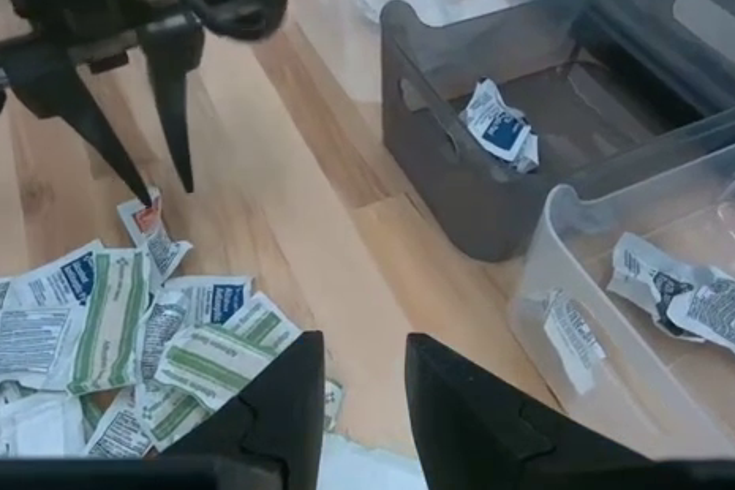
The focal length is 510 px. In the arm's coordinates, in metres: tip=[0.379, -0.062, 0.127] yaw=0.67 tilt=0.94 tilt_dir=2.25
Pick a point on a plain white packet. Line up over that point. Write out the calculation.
Plain white packet: pixel (362, 487)
Going straight down, the gripper lands at: (344, 478)
Gap right in the image ~ 0.008 m
Gap up in the image ~ -0.003 m
Image right, in the arm's axes = (cos(yaw), sin(yaw)) = (cos(0.67), sin(0.67)) = (0.784, 0.621)
Image up, in the arm's axes = (-sin(yaw), cos(yaw)) = (-0.621, 0.784)
Move = gap right * image right + gap up * image up = 0.008 * (0.784, 0.621) + (-0.003) * (-0.621, 0.784) = (0.008, 0.003) m
New position = tip + move = (0.379, -0.062) + (0.008, 0.003) = (0.387, -0.059) m
Distance to move = sqrt(0.008**2 + 0.003**2) = 0.009 m
Already lined up (within 0.02 m)? 0.009 < 0.02, so yes
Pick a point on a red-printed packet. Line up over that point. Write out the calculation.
Red-printed packet: pixel (149, 223)
Going straight down, the gripper lands at: (344, 478)
Gap right in the image ~ -0.108 m
Gap up in the image ~ 0.138 m
Image right, in the arm's axes = (cos(yaw), sin(yaw)) = (cos(0.67), sin(0.67)) = (0.784, 0.621)
Image up, in the arm's axes = (-sin(yaw), cos(yaw)) = (-0.621, 0.784)
Move = gap right * image right + gap up * image up = -0.108 * (0.784, 0.621) + 0.138 * (-0.621, 0.784) = (-0.170, 0.041) m
New position = tip + move = (0.379, -0.062) + (-0.170, 0.041) = (0.209, -0.021) m
Distance to move = sqrt((-0.170)**2 + 0.041**2) = 0.175 m
Already lined up (within 0.02 m)? 0.175 >= 0.02, so no
